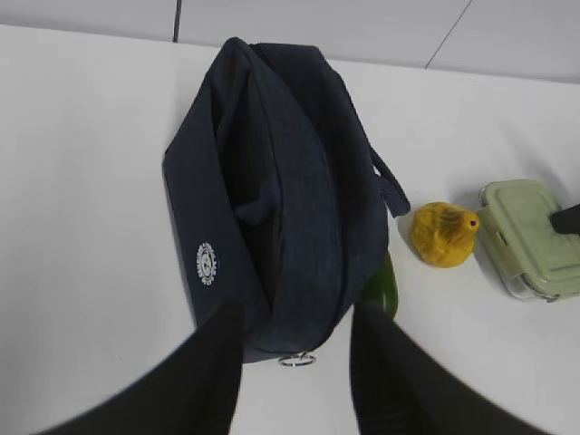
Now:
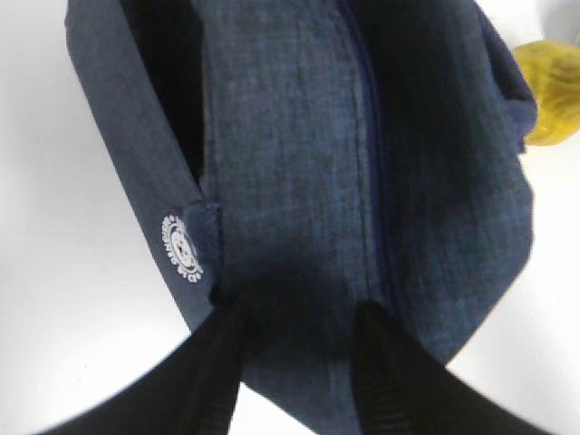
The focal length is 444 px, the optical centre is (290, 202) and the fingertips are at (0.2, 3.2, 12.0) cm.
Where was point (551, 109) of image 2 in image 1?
[444, 237]
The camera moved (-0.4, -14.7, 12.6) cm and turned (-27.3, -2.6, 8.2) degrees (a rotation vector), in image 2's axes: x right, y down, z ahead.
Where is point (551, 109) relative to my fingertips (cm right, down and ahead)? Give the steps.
Match in image 1: (444, 237)
Lens distortion: small
With the camera's turn undone = (444, 237) rotated by (27.3, 2.6, -8.2) degrees = (471, -13)
Shift in y = -13 − 109 = -122 px
Pixels from centre = -13 − 202 = -215 px
Depth = (focal length × move down − pixels from centre × move ahead) / shift = (444 × (-14.7) − (-215) × 12.6) / (-122) = (-6526.8 − (-2709)) / (-122) = -3817.8 / (-122) = 31.3 cm
Right of the camera ≈ 18.2 cm
Down from the camera ≈ -6.5 cm
From the fingertips = (right, down, depth) − fingertips = (18.2, -6.5, 31.3) − (0.2, 3.2, 12.0) = (18.0, -9.7, 19.3) cm
Between the fingers? no
